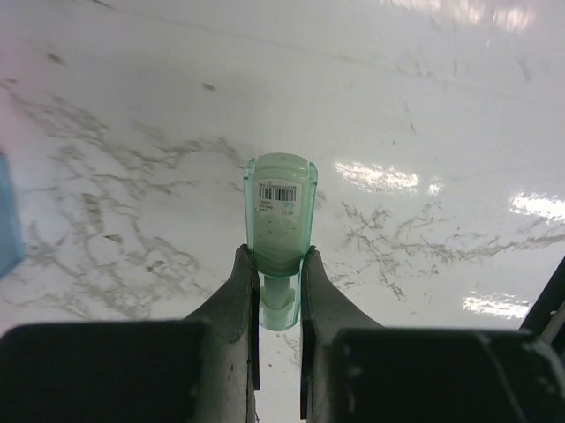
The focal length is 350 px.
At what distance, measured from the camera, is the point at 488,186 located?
20.2 centimetres

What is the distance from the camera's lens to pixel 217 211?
0.688 feet

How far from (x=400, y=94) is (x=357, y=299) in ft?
0.439

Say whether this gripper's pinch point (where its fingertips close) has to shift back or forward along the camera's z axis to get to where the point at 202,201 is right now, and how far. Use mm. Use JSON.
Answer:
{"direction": "forward", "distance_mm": 57}

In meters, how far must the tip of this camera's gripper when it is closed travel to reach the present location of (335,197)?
0.069

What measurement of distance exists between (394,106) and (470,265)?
11.9 centimetres

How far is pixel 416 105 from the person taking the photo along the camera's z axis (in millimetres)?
183

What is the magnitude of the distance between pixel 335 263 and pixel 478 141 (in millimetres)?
110

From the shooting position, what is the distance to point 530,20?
0.167 metres

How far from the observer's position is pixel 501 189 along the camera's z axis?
0.203 meters

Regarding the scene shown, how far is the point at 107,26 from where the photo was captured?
0.168 meters

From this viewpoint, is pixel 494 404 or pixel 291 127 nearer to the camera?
pixel 494 404

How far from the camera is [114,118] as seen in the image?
0.187m

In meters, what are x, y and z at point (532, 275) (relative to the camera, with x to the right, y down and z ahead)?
(0.164, 0.042, 0.228)

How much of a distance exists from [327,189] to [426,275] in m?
0.092

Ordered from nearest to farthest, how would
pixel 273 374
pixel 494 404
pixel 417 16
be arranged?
pixel 494 404 → pixel 417 16 → pixel 273 374

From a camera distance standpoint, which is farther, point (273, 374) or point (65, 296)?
point (273, 374)

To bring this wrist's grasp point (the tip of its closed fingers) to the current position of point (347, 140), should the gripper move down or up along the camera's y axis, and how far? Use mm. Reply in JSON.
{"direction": "up", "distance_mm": 59}

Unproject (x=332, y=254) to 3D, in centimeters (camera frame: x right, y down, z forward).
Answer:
(2.9, 2.7, 22.2)

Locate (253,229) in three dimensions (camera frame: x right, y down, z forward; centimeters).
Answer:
(-1.3, 0.6, 13.1)

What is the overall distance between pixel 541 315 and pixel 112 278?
0.300 m

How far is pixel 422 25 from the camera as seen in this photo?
6.60 inches

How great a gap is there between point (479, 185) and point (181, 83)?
177mm

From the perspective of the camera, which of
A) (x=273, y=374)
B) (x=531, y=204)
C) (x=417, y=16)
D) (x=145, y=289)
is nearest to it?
(x=417, y=16)

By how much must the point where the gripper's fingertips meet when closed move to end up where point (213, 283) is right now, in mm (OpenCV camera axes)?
(-48, 29, 82)

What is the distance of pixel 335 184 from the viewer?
7.96 inches
